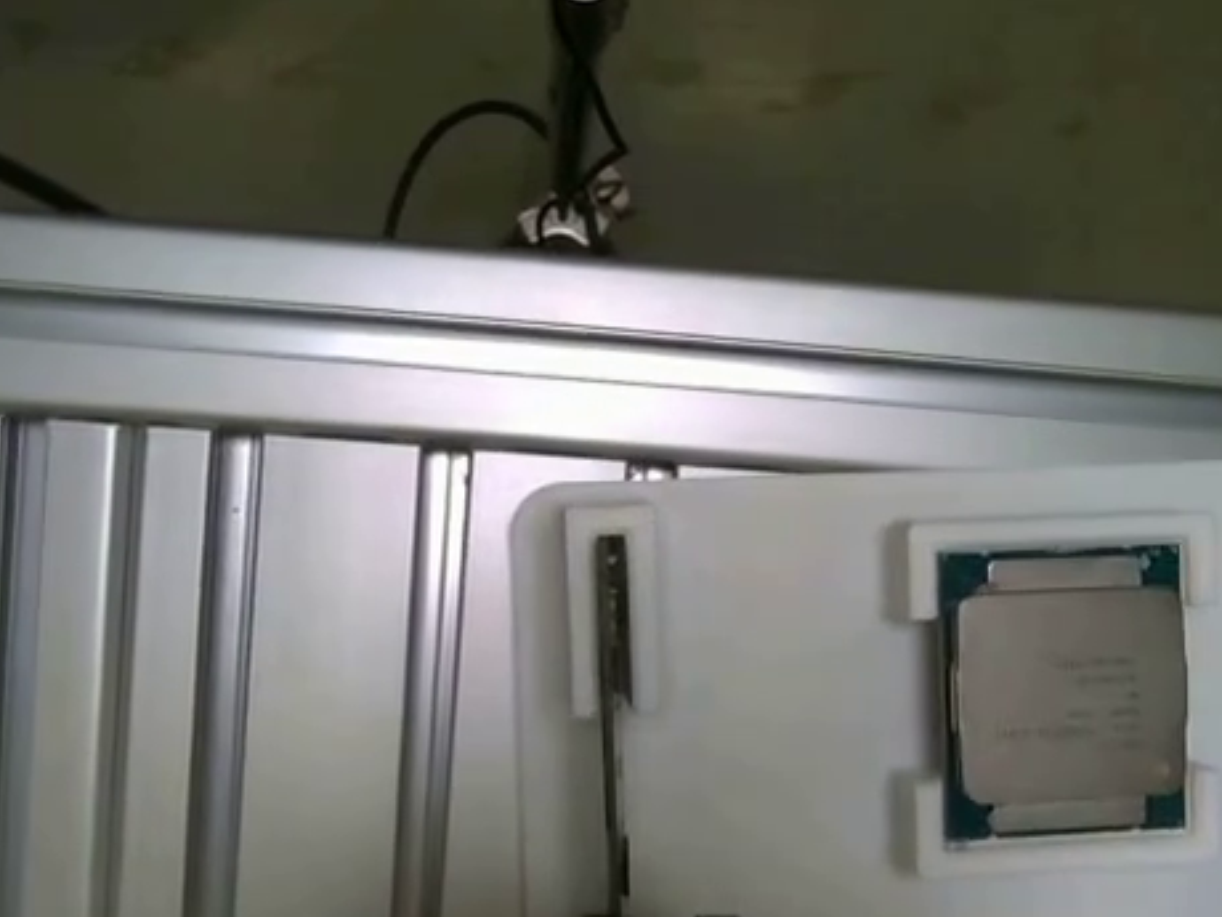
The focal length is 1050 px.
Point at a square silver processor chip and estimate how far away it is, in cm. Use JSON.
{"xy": [1069, 676], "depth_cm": 18.5}
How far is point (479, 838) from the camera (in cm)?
20.3
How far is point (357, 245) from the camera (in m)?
0.199
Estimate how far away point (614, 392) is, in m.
0.201
